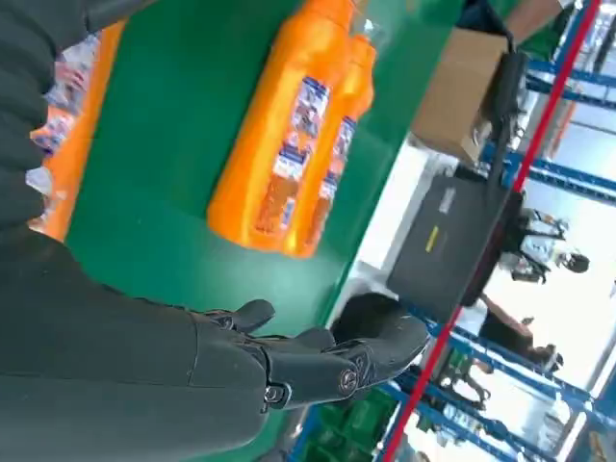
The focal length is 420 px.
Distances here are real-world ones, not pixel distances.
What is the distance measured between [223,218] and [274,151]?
3.26 inches

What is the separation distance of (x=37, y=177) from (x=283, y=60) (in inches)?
9.88

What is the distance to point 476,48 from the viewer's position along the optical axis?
29.86 inches

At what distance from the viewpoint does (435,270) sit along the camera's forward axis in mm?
1036

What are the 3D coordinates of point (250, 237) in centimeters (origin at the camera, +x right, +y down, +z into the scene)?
(-5.6, 0.6, 41.7)

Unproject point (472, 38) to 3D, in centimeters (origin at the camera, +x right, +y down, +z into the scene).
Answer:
(30.7, -36.0, 76.5)

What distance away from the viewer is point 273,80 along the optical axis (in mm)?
402

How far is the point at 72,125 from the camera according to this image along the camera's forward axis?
233 mm

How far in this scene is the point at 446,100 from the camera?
0.789 metres

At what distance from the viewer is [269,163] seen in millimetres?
405

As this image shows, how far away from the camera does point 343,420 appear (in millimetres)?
2779

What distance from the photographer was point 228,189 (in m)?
0.414

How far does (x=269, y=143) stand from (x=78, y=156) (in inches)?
7.44

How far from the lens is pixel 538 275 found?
3.464m

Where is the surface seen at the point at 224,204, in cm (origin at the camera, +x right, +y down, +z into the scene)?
(-8.2, -2.6, 41.6)
